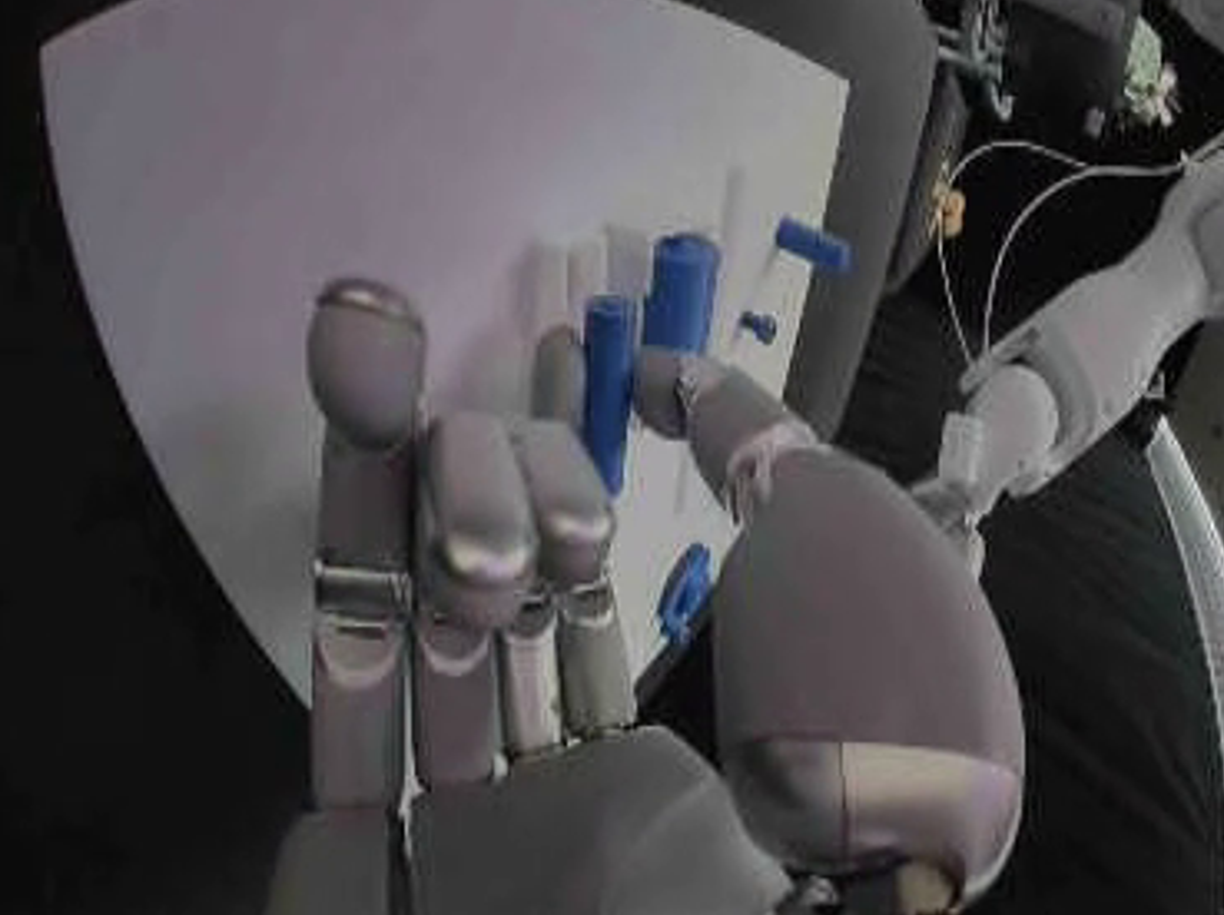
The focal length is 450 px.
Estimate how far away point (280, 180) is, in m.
0.070
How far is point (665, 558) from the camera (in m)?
0.322
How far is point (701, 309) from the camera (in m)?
0.159
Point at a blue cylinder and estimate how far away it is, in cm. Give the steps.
Pixel: (678, 313)
Edges: (651, 287), (714, 298)
Size in pixels = √((714 − 651)² + (298 − 287)²) = 64 px
True size ≈ 2.3 cm
Depth = focal length × true size / size in pixels = 450 × 2.3 / 64 = 16.2 cm
